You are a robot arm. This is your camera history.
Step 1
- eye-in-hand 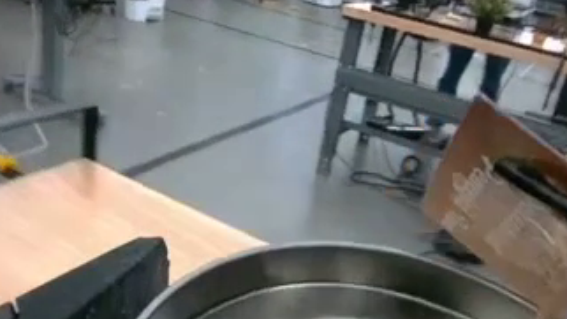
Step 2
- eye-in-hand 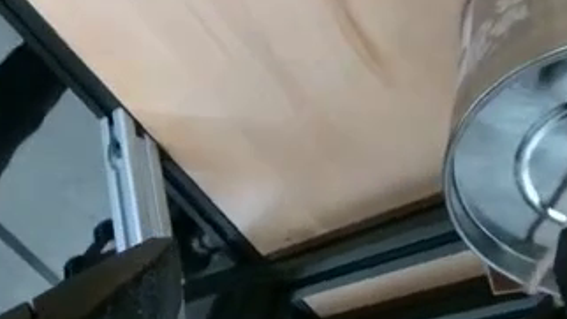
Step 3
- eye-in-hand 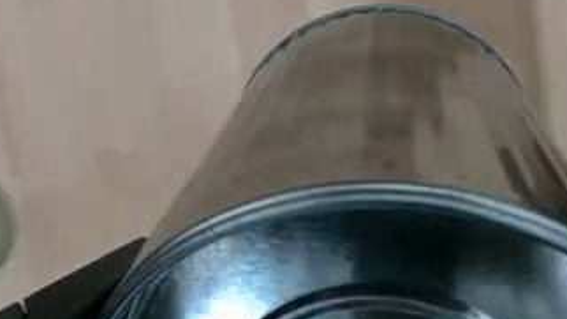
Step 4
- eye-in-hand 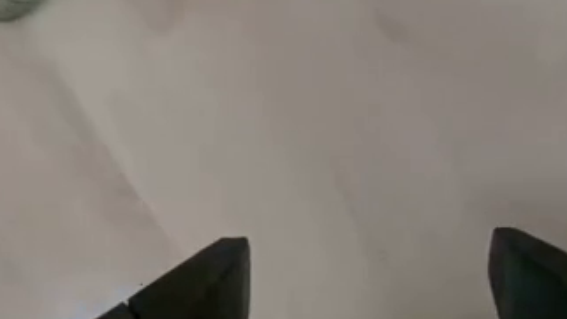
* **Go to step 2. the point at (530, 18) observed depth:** 0.13 m
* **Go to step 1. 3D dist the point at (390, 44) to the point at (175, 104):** 1.30 m
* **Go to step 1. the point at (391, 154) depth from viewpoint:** 3.08 m
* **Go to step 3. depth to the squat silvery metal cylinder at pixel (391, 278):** 0.07 m
